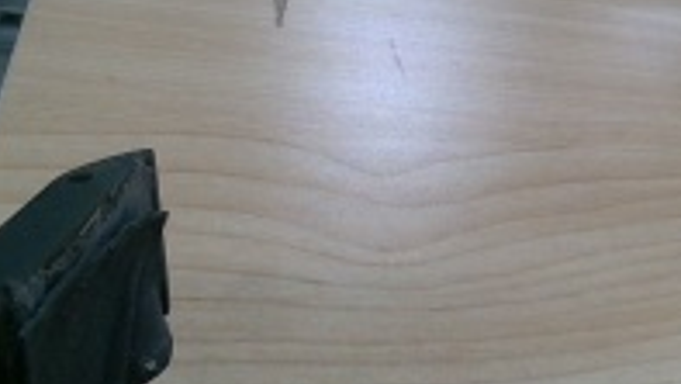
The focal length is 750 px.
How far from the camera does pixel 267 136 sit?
0.189 meters

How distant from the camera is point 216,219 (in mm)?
166

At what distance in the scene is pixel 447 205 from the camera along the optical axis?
181 millimetres

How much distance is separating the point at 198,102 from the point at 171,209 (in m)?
0.039

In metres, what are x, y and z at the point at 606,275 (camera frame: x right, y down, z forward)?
(0.063, 0.019, 0.173)

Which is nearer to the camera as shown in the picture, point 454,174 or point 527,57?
point 454,174

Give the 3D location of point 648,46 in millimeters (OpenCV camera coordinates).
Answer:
(110, -52, 261)

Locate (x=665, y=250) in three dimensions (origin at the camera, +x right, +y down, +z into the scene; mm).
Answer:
(81, 15, 183)

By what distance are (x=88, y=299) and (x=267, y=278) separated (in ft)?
0.262

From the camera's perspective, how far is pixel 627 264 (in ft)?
0.581

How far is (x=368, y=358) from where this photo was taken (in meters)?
0.146

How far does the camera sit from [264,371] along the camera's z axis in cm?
14.0

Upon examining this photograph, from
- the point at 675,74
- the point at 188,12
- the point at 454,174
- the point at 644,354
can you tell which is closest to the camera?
the point at 644,354

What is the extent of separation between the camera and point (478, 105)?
8.46 inches

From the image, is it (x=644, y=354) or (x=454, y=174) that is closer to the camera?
(x=644, y=354)

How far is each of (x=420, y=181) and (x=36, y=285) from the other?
12.7 cm

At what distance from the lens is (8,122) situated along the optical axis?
0.178 m

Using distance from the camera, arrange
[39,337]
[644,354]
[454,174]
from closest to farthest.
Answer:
1. [39,337]
2. [644,354]
3. [454,174]

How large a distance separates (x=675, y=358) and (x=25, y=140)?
0.152m

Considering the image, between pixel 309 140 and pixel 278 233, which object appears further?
pixel 309 140

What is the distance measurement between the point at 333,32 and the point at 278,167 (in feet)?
0.217

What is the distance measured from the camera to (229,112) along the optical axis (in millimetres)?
194

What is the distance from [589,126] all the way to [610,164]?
0.016 meters
